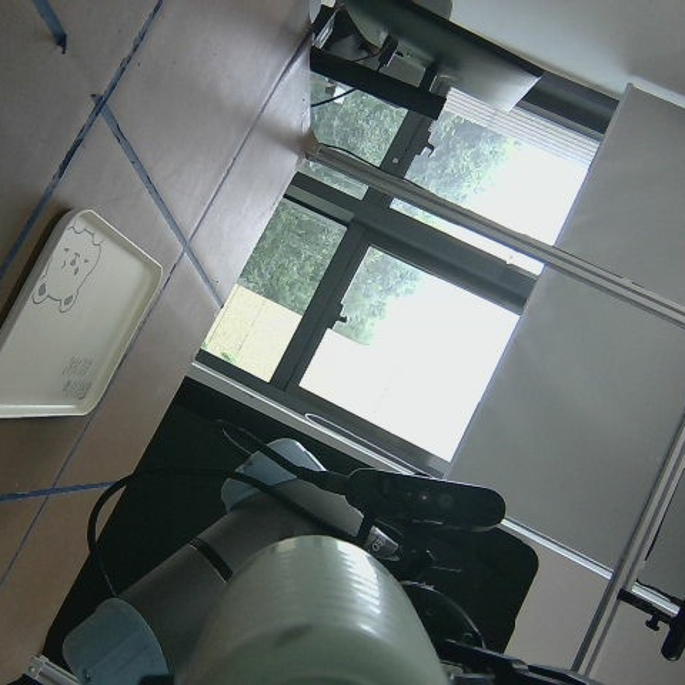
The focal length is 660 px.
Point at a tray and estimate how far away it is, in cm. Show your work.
Location: (53, 338)
Edges: (23, 416), (119, 234)
Apparent span = √((119 - 23)² + (416 - 234)²) = 206 px
Real span ≈ 23.5 cm
Depth = focal length · real span / apparent span = 660 · 23.5 / 206 = 75.3 cm
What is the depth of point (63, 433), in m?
0.921
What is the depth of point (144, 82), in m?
0.662
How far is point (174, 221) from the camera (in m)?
0.924
